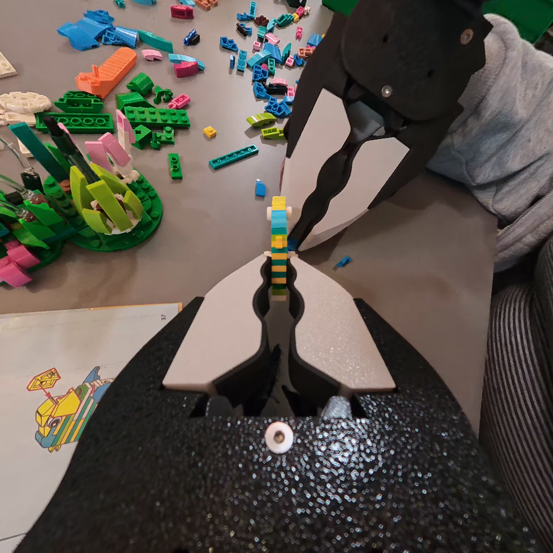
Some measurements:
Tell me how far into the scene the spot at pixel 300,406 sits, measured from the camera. From the lens, the spot at pixel 300,406 is about 145 millimetres away.
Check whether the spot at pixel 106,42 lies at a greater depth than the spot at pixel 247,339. Yes
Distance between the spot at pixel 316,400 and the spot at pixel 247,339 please The vector from the spot at pixel 316,400 to the spot at pixel 247,339 has a length of 29 millimetres.
